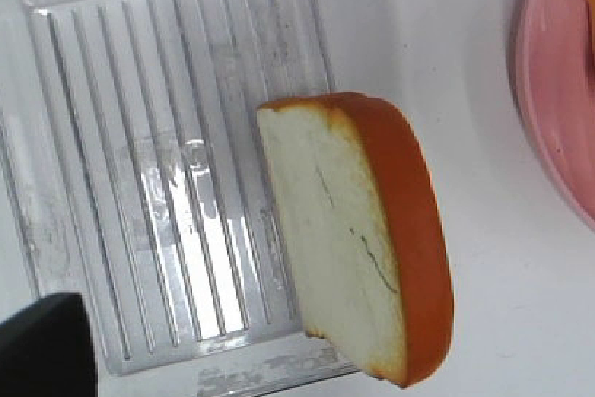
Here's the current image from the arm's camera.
Could you estimate how far the bread slice near column 347, row 174 is from the fingertips of the gripper? Report lengths in mm. Return JSON. -> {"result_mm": 115}
